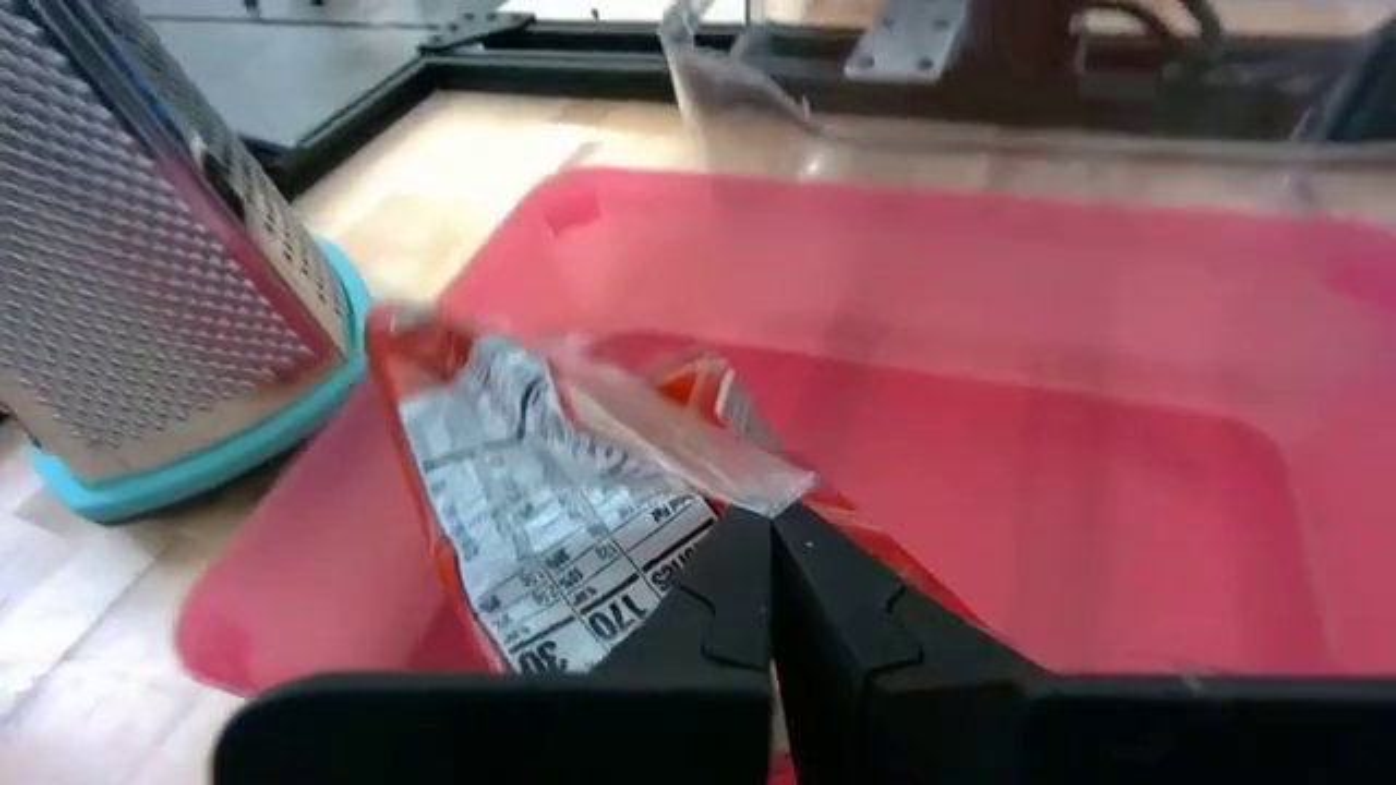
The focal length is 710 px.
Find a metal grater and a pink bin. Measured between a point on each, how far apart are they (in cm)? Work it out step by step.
Metal grater: at (151, 284), depth ≈ 20.2 cm
Pink bin: at (1048, 347), depth ≈ 21.8 cm
Gap in the image plane ≈ 26.6 cm
Depth gap = 21.8 - 20.2 = 1.6 cm
Straight-line distance = √(gap in the image plane² + depth gap²) = √(26.6² + 1.6²) = 26.6 cm
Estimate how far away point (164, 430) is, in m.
0.223
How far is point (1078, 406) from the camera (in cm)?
22.4
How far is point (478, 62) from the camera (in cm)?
45.4
